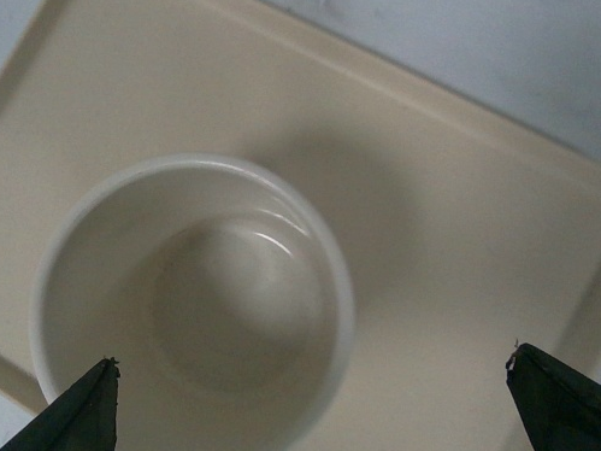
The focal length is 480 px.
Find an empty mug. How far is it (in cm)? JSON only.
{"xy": [195, 316], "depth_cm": 21.9}
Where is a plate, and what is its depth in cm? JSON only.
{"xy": [447, 261], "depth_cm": 20.8}
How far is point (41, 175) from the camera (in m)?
0.24
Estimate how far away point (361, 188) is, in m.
0.21
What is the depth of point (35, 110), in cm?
24.1
